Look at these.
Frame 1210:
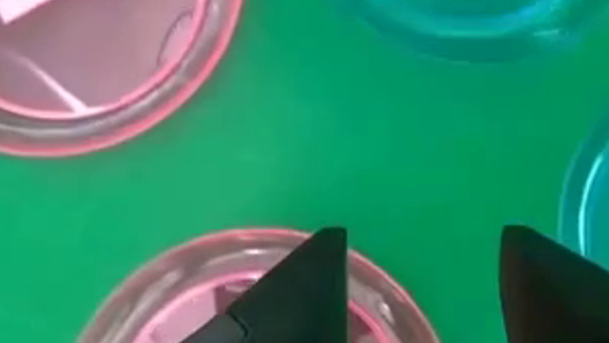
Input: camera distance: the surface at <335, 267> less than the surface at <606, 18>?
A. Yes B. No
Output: A
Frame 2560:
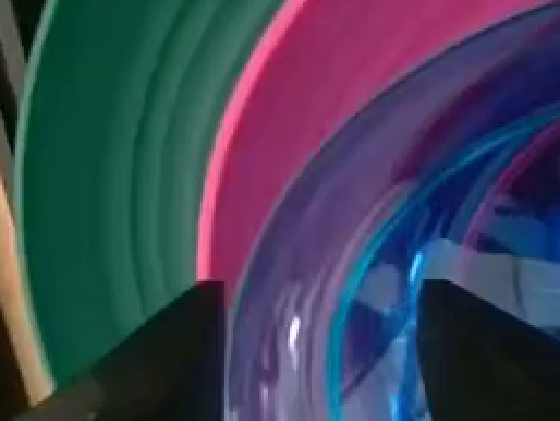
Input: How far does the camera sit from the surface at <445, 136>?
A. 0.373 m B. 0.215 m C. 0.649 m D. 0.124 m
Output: D
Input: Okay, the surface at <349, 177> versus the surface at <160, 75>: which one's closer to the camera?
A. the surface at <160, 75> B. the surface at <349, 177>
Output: B
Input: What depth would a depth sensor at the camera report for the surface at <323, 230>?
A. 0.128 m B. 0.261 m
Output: A
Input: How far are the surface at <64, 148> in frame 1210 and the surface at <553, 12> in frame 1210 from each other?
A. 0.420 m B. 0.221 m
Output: B
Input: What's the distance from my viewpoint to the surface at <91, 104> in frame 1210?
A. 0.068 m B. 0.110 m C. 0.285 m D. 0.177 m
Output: C
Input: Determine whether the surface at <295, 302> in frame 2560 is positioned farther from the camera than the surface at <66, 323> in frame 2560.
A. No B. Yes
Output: A
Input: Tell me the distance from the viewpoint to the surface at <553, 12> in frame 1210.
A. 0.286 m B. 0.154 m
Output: A
